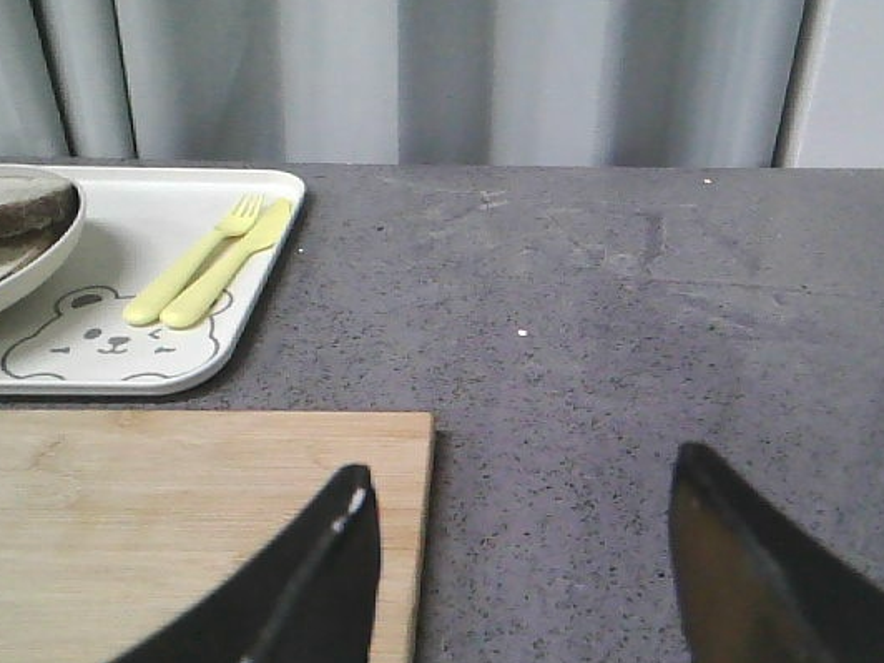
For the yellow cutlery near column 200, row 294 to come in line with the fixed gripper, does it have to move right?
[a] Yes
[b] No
a

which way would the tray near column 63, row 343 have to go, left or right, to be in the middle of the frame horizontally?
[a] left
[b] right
b

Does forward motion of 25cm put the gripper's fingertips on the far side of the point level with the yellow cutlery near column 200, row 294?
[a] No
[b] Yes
a

